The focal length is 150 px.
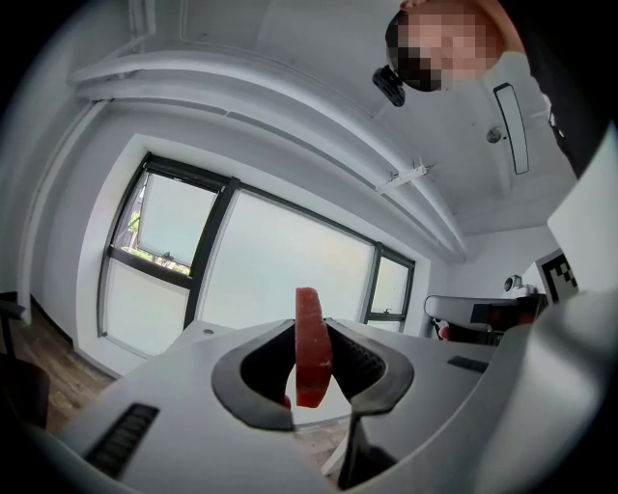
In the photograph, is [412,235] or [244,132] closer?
[244,132]

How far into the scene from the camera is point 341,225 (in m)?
1.494

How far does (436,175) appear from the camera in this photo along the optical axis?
0.866m

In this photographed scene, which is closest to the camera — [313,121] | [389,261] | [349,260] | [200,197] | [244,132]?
[313,121]

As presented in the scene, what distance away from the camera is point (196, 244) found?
1056 mm

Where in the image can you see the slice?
(310, 346)

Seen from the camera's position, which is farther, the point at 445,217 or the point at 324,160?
the point at 445,217

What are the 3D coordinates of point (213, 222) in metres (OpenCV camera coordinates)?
(-0.720, -0.192, 0.966)

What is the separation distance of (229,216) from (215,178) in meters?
0.347

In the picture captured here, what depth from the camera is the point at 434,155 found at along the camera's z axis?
0.732m

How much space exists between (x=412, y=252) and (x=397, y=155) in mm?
1391

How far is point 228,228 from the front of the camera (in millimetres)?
1094

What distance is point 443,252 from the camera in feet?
6.443

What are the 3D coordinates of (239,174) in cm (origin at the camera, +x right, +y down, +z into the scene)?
(-53.8, -56.6, 98.2)

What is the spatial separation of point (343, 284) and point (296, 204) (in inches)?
37.87

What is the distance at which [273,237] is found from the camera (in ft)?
4.109

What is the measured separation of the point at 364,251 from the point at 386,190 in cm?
82.3

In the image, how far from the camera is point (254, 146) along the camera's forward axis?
0.883 meters
